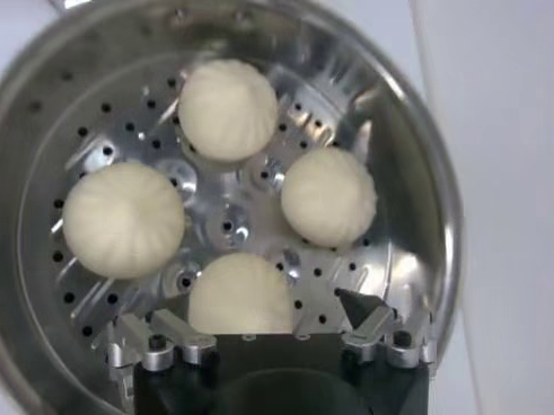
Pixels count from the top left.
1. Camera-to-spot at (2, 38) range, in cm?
39.5 cm.
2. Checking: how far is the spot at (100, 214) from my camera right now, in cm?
20.7 cm.
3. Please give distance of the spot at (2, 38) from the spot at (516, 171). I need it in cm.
63.7 cm.
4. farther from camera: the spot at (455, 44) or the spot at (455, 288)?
The spot at (455, 44).
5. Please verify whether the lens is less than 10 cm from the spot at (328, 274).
Nope.
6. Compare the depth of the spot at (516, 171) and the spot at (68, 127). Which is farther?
The spot at (516, 171).
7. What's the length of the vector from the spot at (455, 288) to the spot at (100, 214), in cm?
22.9 cm.
